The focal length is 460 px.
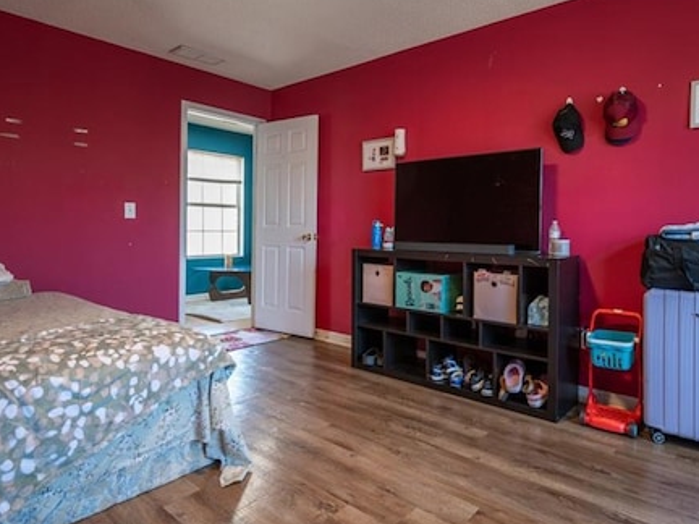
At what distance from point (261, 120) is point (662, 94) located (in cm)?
347

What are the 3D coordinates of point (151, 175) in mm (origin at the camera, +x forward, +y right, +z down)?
(3883, -1639, -733)

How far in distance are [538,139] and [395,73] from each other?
1.34 meters

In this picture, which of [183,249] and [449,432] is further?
[183,249]

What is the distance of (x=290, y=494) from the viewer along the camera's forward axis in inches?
73.4

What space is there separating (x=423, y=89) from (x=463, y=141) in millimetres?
568

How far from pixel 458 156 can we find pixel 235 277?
163 inches

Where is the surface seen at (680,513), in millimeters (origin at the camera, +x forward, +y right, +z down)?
(1693, 1215, 916)

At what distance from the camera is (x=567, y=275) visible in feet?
8.39

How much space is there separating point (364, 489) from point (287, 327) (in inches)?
106

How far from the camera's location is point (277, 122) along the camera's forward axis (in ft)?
14.6

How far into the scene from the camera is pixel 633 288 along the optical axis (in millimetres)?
2572

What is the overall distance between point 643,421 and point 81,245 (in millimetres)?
3812

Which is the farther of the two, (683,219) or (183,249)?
(183,249)

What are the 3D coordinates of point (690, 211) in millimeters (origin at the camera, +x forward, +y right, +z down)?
(2350, 1814, -275)

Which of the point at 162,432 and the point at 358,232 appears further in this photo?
the point at 358,232

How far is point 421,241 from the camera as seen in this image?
3258 millimetres

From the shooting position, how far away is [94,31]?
3.35 metres

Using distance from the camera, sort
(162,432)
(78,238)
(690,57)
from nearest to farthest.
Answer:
(162,432) < (690,57) < (78,238)

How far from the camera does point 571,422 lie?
2.51 meters

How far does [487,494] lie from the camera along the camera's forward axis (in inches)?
72.6

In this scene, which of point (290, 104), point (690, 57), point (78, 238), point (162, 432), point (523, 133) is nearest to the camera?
point (162, 432)

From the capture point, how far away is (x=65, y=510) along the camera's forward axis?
1702 mm
